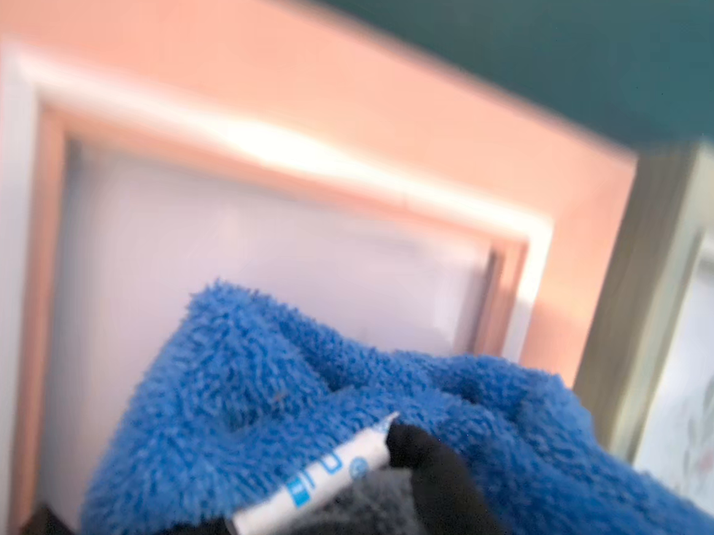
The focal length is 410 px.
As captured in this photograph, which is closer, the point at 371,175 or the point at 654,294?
the point at 371,175

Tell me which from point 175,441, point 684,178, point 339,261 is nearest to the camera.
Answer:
point 175,441

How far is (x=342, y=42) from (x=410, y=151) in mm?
22

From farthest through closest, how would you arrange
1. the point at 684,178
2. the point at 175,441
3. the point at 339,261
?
the point at 684,178 → the point at 339,261 → the point at 175,441

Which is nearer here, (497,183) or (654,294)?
(497,183)

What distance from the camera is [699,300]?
0.15 metres

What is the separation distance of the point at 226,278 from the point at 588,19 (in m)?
0.11

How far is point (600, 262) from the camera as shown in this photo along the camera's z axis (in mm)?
112

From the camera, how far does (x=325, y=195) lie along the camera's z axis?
0.08 m

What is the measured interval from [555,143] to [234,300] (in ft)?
0.25

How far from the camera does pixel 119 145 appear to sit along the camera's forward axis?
67mm

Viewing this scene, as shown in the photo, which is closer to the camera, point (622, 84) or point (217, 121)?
point (217, 121)

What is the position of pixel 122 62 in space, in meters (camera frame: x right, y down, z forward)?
(-0.036, -0.029, 0.061)

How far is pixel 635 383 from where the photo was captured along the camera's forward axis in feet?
0.40

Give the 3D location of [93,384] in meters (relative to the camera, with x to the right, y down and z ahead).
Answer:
(-0.050, 0.021, 0.071)

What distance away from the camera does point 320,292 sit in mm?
88

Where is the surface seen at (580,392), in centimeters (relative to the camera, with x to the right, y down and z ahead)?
(6.4, 3.5, 12.5)

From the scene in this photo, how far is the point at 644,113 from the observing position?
5.17 inches

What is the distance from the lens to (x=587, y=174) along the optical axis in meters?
0.10

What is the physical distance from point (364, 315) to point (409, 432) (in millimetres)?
28

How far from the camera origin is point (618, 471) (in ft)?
0.25

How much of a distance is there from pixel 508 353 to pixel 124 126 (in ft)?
0.30

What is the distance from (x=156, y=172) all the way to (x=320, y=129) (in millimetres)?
30
